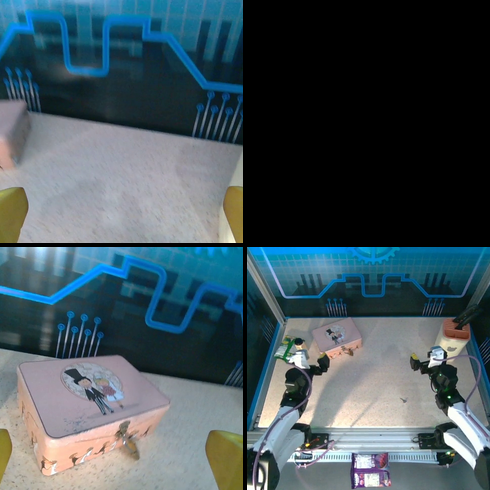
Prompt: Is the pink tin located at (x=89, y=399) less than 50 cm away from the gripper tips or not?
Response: Yes.

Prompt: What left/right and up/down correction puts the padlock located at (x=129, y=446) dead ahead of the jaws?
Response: Move 3.8 cm right and 20.3 cm down to align with the padlock located at (x=129, y=446).

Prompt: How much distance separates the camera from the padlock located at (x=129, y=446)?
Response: The padlock located at (x=129, y=446) sits about 34.1 cm away.

